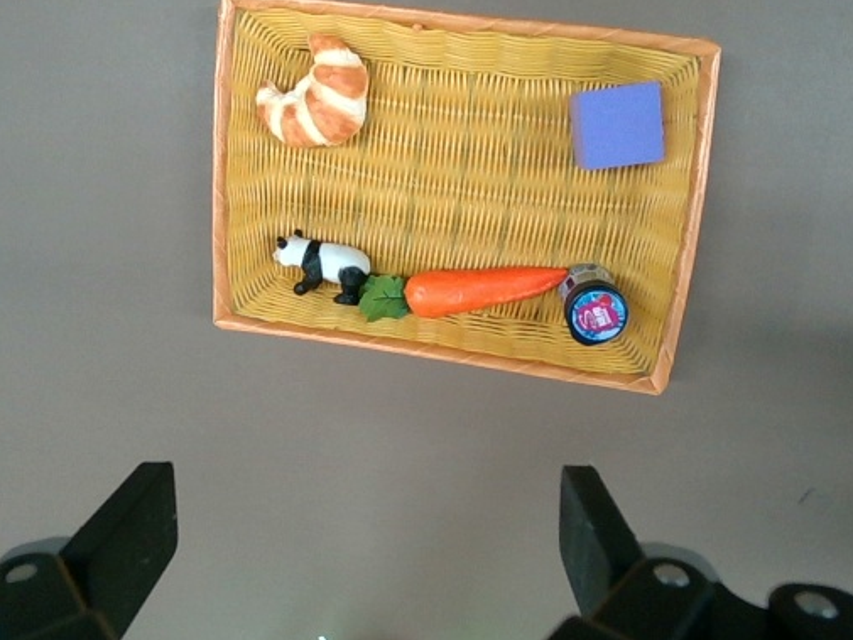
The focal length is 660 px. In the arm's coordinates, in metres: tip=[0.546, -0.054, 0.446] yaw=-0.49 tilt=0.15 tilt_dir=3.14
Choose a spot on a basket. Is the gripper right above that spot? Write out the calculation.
Basket: pixel (458, 178)
Spot straight below the gripper: (460, 249)
Offset right in the picture ≈ -0.002 m
Offset up in the picture ≈ 0.065 m
Picture right, in the arm's axes = (cos(yaw), sin(yaw)) = (cos(-0.49), sin(-0.49)) = (0.882, -0.471)
Picture up, in the arm's axes = (-sin(yaw), cos(yaw)) = (0.471, 0.882)
Move = offset right × picture right + offset up × picture up = -0.002 × (0.882, -0.471) + 0.065 × (0.471, 0.882) = (0.029, 0.058) m
Goal = tip + move = (0.546, -0.054) + (0.029, 0.058) = (0.575, 0.004) m
Length of the move = √(0.029² + 0.058²) = 0.065 m
Lined up (within 0.02 m)? 0.065 ≥ 0.02, so no
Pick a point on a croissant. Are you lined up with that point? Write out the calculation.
Croissant: pixel (323, 113)
Spot straight below the gripper: (460, 249)
Offset right in the picture ≈ -0.111 m
Offset up in the picture ≈ 0.122 m
Picture right, in the arm's axes = (cos(yaw), sin(yaw)) = (cos(-0.49), sin(-0.49)) = (0.882, -0.471)
Picture up, in the arm's axes = (-sin(yaw), cos(yaw)) = (0.471, 0.882)
Move = offset right × picture right + offset up × picture up = -0.111 × (0.882, -0.471) + 0.122 × (0.471, 0.882) = (-0.040, 0.160) m
Goal = tip + move = (0.546, -0.054) + (-0.040, 0.160) = (0.506, 0.106) m
Length of the move = √((-0.040)² + 0.160²) = 0.165 m
Lined up (within 0.02 m)? 0.165 ≥ 0.02, so no
